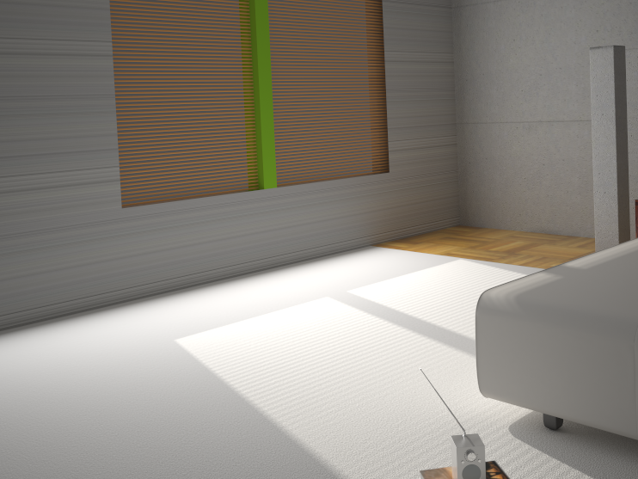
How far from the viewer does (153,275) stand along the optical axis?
5.67 meters

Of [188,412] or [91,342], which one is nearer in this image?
[188,412]

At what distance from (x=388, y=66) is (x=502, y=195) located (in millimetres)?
1779

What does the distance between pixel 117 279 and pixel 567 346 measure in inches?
139

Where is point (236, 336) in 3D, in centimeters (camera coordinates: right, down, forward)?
(-48, 56, 455)

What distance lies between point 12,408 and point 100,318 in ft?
4.92

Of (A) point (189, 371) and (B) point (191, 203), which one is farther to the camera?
(B) point (191, 203)

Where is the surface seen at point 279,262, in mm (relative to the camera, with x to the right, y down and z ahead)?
(-325, 188, 6462)

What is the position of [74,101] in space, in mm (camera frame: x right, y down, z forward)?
(-1639, -923, 5114)

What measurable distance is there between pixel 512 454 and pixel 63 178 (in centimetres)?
351

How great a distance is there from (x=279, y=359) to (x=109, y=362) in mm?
918

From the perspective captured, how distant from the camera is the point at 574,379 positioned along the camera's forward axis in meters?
2.83

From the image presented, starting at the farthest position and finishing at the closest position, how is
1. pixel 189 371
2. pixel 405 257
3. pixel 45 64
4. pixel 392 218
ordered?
1. pixel 392 218
2. pixel 405 257
3. pixel 45 64
4. pixel 189 371

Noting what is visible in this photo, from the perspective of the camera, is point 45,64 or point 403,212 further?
point 403,212

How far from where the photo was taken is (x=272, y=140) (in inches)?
247

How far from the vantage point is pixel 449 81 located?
7789 millimetres

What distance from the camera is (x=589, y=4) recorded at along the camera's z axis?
6598 millimetres

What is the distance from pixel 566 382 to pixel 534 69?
16.2 ft

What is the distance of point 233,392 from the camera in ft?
12.0

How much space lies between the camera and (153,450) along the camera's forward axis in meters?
3.12

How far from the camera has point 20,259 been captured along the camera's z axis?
500 centimetres

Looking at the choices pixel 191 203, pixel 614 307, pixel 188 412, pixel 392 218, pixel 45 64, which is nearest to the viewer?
pixel 614 307

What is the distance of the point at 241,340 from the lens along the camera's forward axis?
447 cm
